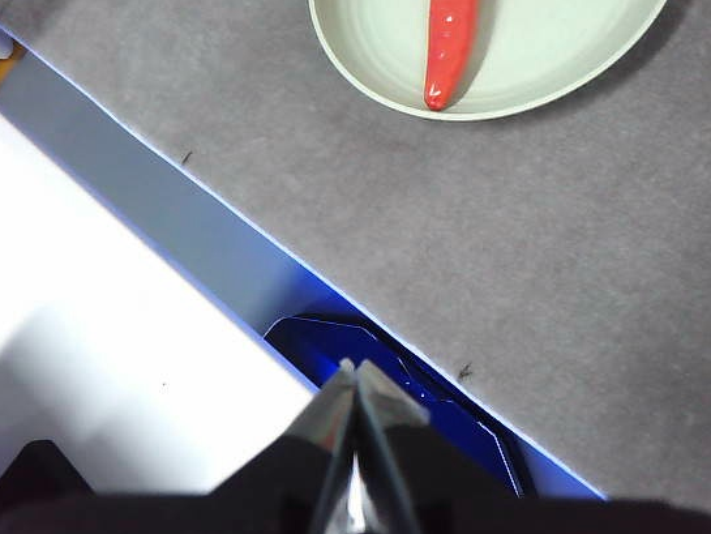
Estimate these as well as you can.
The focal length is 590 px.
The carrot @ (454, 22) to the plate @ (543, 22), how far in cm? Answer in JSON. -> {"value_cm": 5.0}
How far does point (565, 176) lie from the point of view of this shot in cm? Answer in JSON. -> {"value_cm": 30.6}
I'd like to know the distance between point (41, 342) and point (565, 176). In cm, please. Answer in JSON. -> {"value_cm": 33.0}
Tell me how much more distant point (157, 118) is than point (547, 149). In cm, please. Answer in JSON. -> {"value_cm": 7.7}
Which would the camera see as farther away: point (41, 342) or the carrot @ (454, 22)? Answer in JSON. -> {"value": "point (41, 342)"}
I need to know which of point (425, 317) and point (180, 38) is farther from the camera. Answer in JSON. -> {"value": "point (180, 38)"}
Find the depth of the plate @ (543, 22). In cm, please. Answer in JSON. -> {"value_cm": 32.3}
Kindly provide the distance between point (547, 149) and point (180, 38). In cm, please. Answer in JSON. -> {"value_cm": 25.2}
